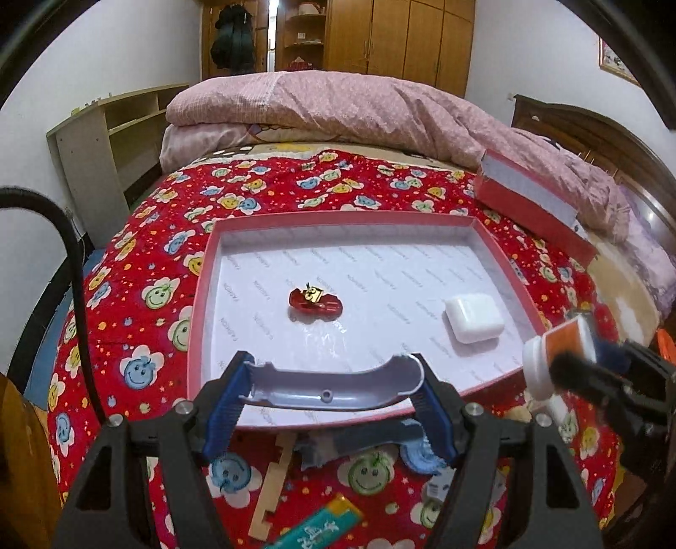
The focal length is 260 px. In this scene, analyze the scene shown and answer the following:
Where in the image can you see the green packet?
(319,526)

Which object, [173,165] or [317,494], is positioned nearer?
[317,494]

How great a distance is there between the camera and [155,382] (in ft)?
0.492

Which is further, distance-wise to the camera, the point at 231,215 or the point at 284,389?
the point at 231,215

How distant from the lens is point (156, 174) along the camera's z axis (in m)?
1.589

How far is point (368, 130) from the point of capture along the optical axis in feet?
1.889

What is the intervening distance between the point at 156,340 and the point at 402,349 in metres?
0.192

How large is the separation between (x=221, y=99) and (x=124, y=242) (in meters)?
0.491

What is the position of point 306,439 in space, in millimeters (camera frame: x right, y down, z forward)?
(-12, 86, 131)

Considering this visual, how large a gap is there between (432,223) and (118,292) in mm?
330

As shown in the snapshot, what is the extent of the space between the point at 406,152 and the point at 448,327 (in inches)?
23.64

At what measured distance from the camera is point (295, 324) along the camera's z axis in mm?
192

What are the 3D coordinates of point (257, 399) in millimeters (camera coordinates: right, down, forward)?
(-31, 49, 104)

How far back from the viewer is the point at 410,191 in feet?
1.222

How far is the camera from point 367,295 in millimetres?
214

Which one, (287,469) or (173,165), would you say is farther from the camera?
(173,165)

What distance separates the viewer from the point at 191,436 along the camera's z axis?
0.063m

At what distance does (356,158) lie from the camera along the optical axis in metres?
0.445
